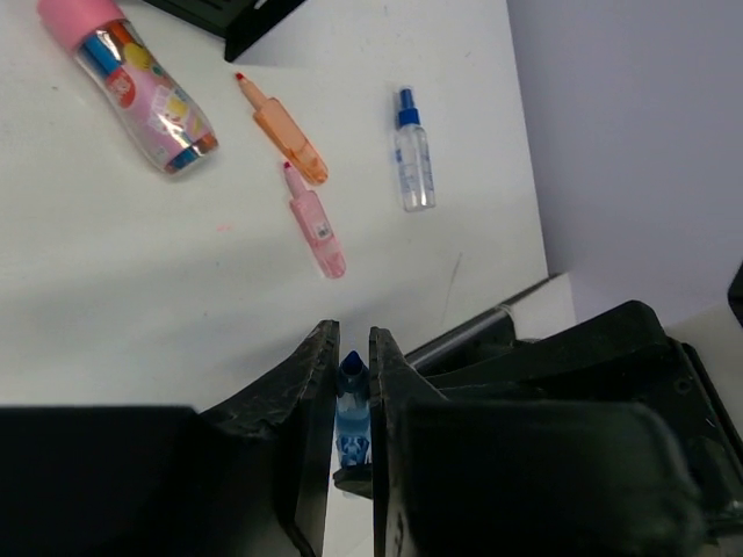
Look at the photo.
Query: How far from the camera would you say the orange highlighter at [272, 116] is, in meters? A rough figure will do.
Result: about 0.38 m
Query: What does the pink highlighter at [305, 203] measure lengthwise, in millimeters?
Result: about 114 mm
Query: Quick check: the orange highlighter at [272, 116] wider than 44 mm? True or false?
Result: false
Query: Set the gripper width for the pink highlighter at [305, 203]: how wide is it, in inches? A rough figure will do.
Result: about 1 in
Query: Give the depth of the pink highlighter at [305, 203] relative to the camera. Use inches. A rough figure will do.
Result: about 16 in
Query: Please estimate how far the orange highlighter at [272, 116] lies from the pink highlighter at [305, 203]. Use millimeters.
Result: about 78 mm
